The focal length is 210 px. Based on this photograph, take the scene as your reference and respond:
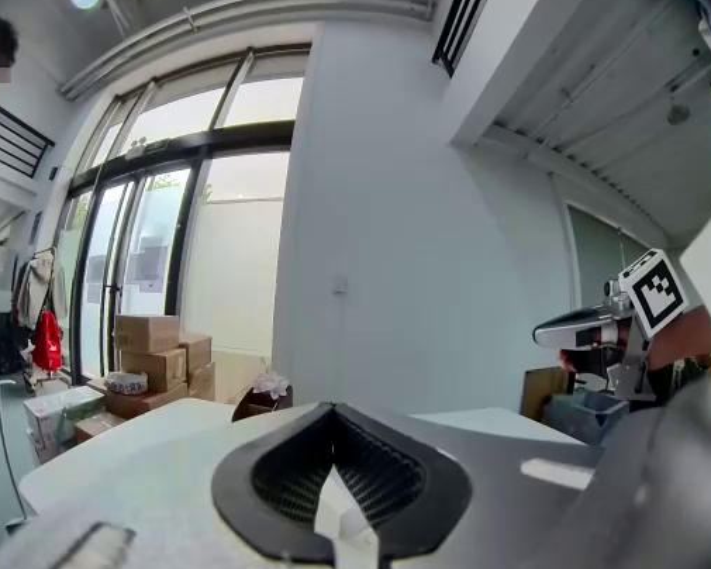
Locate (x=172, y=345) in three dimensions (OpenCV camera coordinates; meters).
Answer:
(-0.927, 0.304, 0.823)

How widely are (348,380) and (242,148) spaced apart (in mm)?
2083

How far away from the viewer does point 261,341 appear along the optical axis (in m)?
1.38

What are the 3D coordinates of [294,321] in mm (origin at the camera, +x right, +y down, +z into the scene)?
(-337, 209, 1144)

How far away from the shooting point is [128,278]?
1.32 m

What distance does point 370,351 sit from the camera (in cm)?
116.4

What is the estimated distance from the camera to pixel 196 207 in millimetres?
1480

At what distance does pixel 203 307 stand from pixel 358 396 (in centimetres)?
130.7

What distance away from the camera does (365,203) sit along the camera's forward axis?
1.30m

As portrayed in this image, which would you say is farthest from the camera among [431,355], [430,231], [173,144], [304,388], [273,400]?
[173,144]

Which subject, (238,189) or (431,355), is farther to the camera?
(238,189)

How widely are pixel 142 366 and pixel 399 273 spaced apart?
141.6 centimetres

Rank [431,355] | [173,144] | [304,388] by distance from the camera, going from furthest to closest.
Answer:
1. [173,144]
2. [431,355]
3. [304,388]

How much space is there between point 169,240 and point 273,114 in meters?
1.55

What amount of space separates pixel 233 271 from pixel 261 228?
0.39 metres

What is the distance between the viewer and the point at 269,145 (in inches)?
63.44

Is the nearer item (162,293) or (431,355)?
(431,355)

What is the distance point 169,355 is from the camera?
72.5cm

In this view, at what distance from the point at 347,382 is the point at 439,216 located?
1.18 meters

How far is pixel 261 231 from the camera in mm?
1503

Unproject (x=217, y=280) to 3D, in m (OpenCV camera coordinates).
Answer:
(-1.045, -0.041, 1.420)

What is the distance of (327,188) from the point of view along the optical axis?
4.245 ft

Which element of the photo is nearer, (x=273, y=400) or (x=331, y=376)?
(x=273, y=400)
